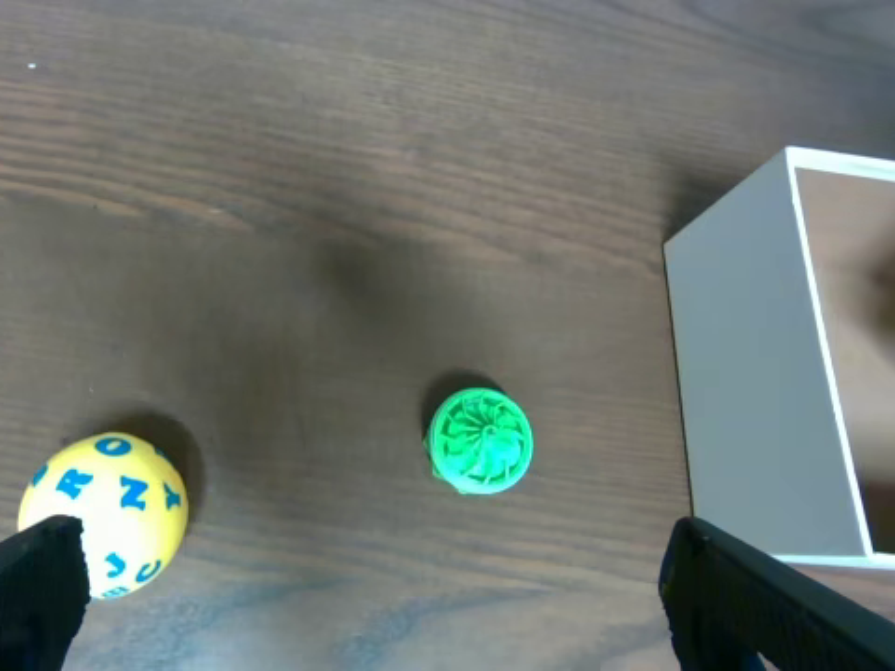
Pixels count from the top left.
To close the gap between the lettered ball and the green round toy by moving only the lettered ball, which way should the arm slide it in the image, right or left? Answer in JSON.
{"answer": "right"}
Which vertical line of a 3x3 composition grid lies closer to the lettered ball: left or right? Answer in JSON.
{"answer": "left"}
